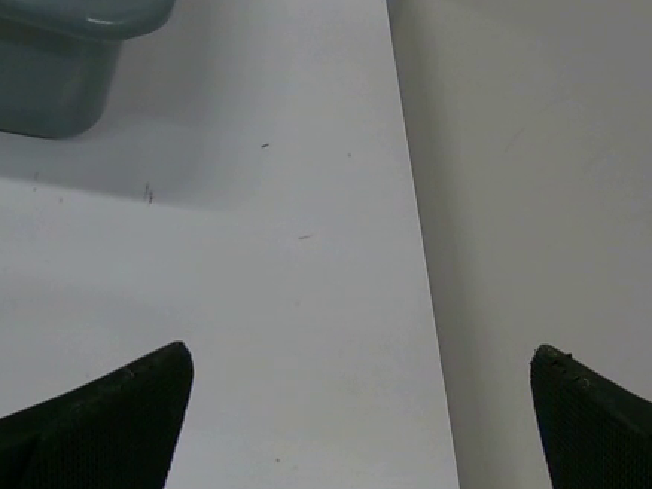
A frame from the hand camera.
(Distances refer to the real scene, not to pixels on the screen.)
- How far is point (645, 436) away from point (369, 39)?
- 59.8 centimeters
- how far away is point (276, 240) from point (572, 219)
- 22.0 centimeters
- Say the depth of point (572, 219).
- 39.8 centimeters
- Estimate how far point (161, 39) lies from point (414, 110) in the physical scene.
- 26.0 centimeters
- Tell me the distance from the viewpoint to point (161, 39).
- 51.4 centimeters
- How far into the scene is point (414, 110), counting from the camera?
- 62.8 centimeters
